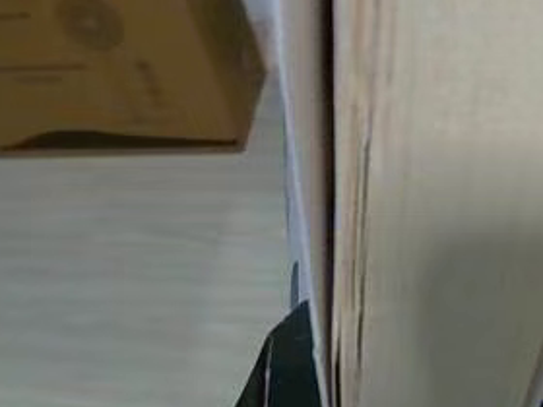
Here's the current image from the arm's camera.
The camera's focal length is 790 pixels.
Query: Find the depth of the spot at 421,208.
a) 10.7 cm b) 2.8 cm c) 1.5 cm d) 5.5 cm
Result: d
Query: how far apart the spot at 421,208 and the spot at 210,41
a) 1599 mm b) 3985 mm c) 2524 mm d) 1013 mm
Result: d
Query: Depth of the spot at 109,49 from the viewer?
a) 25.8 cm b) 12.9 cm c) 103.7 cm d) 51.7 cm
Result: c
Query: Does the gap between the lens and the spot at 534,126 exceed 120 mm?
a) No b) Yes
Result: a
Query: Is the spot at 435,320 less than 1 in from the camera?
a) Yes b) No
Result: b
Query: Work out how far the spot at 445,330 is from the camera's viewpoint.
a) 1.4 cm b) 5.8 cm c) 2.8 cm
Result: b
